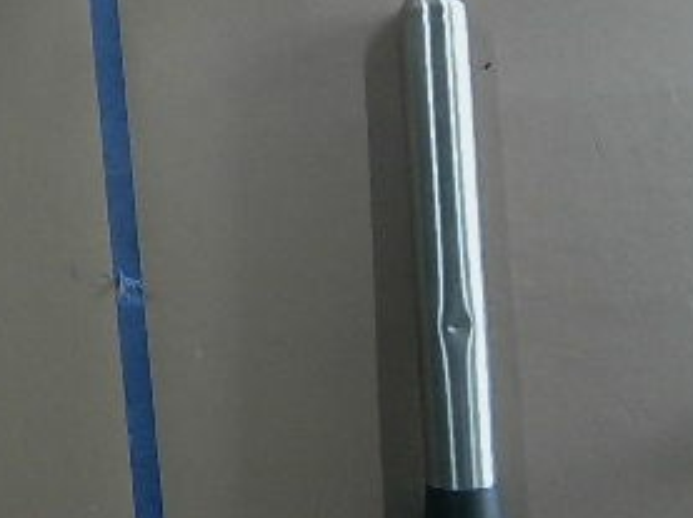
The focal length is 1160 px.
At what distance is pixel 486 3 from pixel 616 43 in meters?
0.050

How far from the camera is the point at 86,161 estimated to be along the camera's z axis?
1.329 ft

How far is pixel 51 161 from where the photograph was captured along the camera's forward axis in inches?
15.88

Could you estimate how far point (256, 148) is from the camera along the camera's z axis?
414mm

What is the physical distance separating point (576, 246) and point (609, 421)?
0.064m

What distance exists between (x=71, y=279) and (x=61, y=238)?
0.015 m

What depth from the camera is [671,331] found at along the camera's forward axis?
43.9 cm

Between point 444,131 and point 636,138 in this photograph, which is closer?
point 444,131

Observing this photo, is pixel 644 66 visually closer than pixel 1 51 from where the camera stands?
No

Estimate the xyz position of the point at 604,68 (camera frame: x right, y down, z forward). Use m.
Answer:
(0.094, -0.070, 0.431)

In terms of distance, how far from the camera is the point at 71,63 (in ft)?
1.320

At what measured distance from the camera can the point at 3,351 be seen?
40.4cm

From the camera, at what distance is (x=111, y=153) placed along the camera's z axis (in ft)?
1.333

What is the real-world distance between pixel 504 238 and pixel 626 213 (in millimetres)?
46

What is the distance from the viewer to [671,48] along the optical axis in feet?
1.424

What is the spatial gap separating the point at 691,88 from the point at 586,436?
0.435 feet

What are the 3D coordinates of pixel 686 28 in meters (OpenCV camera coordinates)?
(0.125, -0.085, 0.435)

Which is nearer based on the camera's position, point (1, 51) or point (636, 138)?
point (1, 51)

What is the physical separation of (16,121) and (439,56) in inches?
5.93

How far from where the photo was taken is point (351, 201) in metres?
0.420

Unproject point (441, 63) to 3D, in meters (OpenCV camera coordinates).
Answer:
(0.033, -0.068, 0.407)
